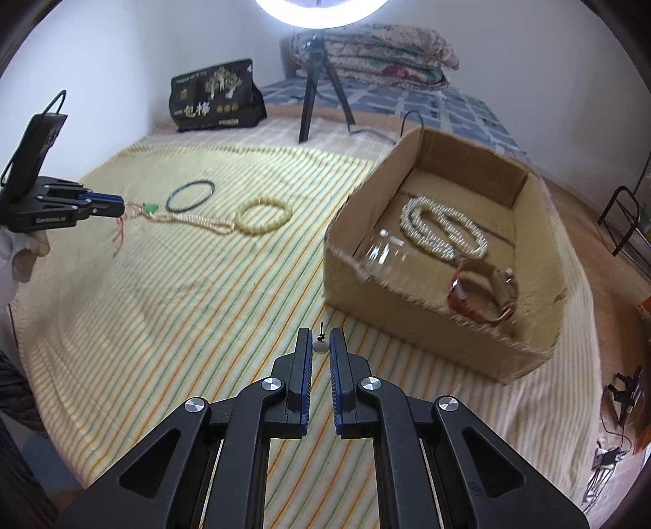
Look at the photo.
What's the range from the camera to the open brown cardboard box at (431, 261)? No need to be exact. Depth: 204 millimeters.
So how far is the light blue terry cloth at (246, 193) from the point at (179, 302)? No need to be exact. I don't see any light blue terry cloth in this image.
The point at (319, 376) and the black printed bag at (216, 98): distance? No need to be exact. Just about 547 millimeters.
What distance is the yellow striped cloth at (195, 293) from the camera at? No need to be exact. About 196 millimeters.
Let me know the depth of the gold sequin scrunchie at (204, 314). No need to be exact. I can't tell, because I don't see any gold sequin scrunchie.
